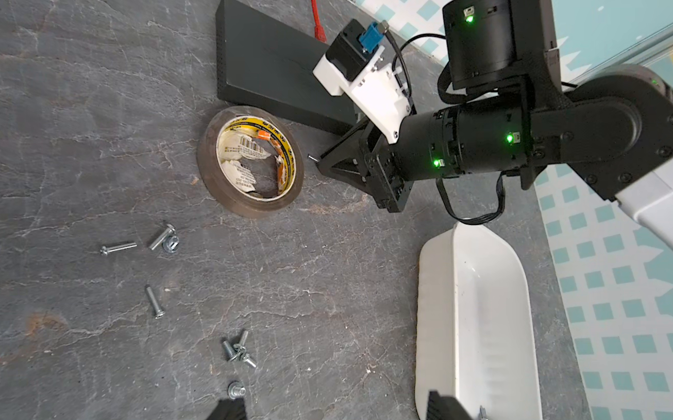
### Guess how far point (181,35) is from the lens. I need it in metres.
Around 0.335 m.

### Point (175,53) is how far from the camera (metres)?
Around 0.325 m.

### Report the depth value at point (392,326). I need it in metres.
Around 0.382 m.

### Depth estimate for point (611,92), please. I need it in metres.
Around 0.226 m.

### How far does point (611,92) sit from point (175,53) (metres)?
Around 0.347 m.

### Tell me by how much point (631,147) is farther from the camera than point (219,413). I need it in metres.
Around 0.137 m.

